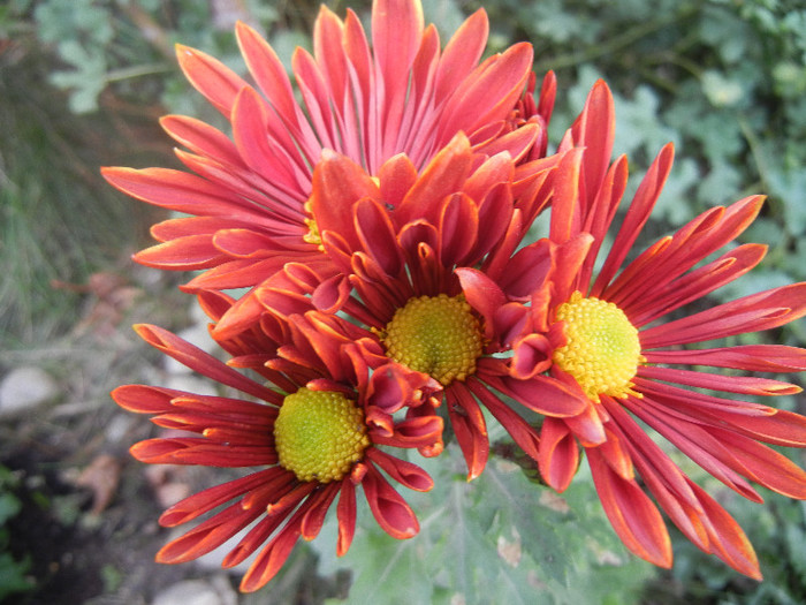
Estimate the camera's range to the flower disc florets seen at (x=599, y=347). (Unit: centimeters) 11.7 cm
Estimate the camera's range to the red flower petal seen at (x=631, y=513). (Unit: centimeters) 10.1 cm
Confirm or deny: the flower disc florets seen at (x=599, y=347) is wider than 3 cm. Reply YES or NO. NO
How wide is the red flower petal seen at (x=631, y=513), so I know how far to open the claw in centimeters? 0.6 cm
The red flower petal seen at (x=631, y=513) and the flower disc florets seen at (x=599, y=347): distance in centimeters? 2.6 cm
